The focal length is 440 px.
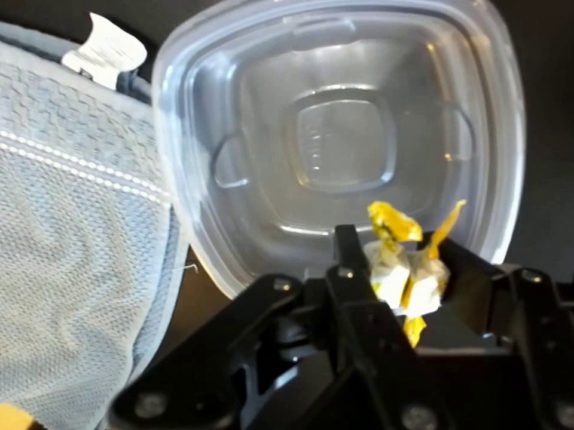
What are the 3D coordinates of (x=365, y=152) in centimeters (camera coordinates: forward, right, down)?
(25.7, 4.7, -3.7)

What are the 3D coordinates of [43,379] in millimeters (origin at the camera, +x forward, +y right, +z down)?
(371, -197, 135)

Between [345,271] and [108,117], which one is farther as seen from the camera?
[108,117]

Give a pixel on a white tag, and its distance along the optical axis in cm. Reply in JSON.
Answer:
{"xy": [108, 52], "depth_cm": 24.7}

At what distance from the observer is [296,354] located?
12.1 centimetres

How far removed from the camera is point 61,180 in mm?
286

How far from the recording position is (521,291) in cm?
10.9

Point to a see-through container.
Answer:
(341, 143)

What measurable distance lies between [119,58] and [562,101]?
0.796 ft

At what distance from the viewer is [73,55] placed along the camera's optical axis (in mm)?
249

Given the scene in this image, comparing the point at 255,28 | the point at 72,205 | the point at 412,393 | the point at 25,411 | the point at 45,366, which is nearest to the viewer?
the point at 412,393

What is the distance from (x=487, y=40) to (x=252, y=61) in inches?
4.79

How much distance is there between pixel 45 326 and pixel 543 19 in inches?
15.33

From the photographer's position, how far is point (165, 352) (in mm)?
368

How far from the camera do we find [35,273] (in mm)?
328

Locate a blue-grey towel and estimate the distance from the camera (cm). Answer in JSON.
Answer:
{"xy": [42, 239], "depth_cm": 31.1}

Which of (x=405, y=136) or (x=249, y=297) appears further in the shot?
(x=405, y=136)

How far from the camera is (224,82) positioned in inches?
9.66

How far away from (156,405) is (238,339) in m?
0.02

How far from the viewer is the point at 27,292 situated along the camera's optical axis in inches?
13.30
